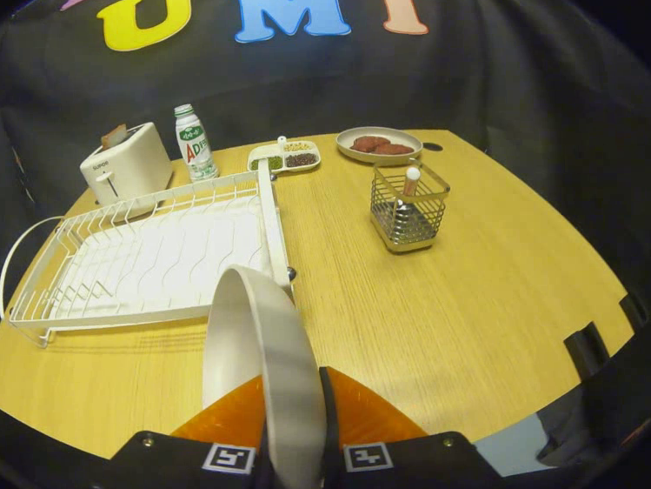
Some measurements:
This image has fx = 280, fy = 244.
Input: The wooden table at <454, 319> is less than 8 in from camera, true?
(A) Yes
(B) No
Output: B
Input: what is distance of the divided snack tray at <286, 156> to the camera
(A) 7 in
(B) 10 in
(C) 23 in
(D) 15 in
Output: C
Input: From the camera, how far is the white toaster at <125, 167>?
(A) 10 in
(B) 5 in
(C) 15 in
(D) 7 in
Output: C
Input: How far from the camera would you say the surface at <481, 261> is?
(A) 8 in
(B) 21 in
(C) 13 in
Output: C
